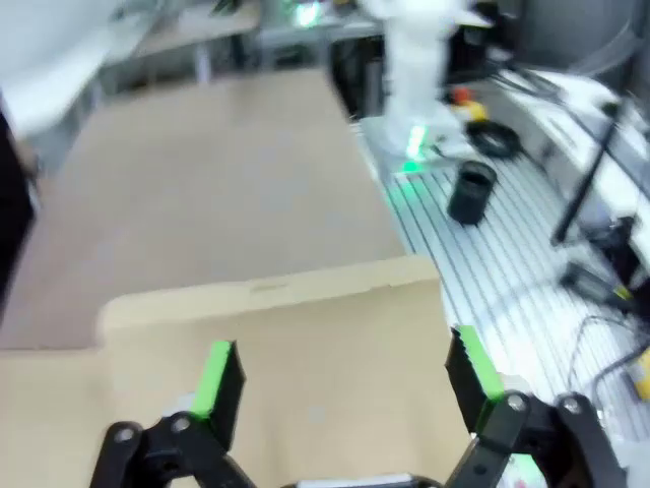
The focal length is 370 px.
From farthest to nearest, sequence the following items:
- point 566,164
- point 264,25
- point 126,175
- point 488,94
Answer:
point 264,25 → point 488,94 → point 566,164 → point 126,175

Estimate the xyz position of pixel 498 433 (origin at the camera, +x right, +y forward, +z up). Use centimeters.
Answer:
(4.3, 7.7, -4.6)

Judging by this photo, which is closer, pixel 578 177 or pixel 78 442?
pixel 78 442

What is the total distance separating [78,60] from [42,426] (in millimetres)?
1501

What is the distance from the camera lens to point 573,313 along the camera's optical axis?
0.552m

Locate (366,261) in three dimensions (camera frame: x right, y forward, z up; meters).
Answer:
(0.053, 0.468, -0.016)

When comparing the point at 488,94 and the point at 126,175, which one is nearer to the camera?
the point at 126,175

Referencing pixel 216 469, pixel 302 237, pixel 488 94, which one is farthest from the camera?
pixel 488 94

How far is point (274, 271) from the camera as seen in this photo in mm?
456

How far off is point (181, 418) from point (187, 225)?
1.486 feet

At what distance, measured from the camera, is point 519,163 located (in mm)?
816

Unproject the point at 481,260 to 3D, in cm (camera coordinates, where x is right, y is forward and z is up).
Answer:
(28.7, 63.3, -2.1)

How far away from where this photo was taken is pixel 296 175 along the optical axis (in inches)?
22.49

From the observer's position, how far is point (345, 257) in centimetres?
47.1

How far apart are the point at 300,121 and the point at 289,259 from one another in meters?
0.328

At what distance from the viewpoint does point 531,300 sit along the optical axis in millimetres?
575

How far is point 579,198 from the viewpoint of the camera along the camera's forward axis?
440mm

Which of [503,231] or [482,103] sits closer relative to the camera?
[503,231]

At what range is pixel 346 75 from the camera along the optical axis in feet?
7.129

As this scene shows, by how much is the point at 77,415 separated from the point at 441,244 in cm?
61.7

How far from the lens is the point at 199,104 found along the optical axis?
734 millimetres

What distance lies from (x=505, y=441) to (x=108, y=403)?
0.298m

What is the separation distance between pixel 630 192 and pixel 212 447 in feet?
2.870
